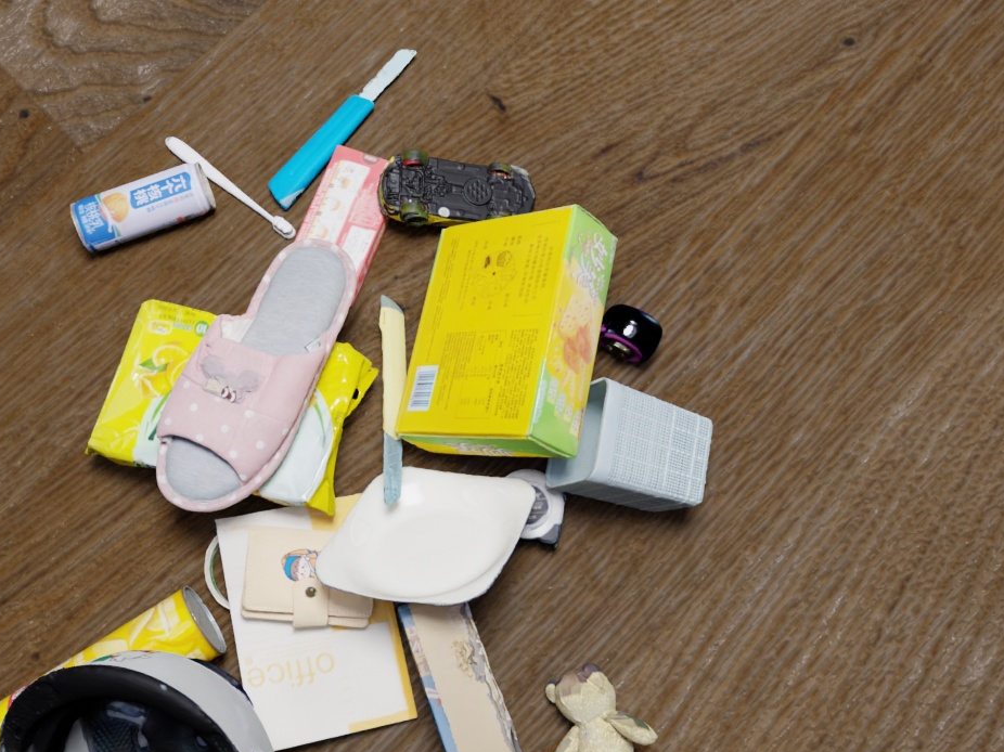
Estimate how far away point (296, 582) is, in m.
0.864
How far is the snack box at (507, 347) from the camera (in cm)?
87.9
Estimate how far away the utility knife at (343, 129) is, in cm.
102.4
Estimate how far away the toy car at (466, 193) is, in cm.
97.3
